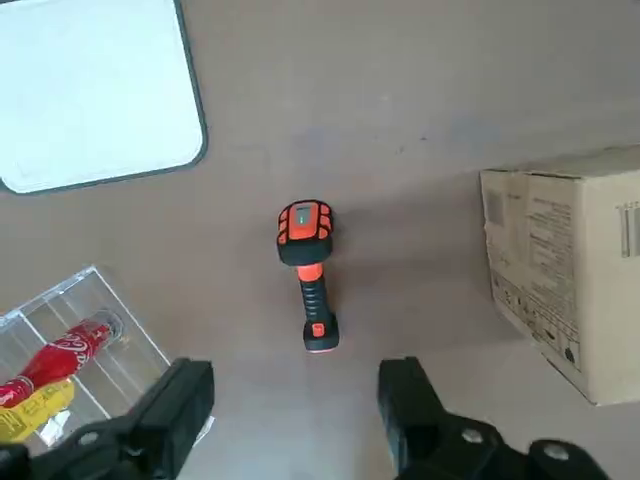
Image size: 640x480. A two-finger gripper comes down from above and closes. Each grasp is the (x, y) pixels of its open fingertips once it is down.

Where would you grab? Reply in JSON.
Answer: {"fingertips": [[293, 280], [332, 277]]}

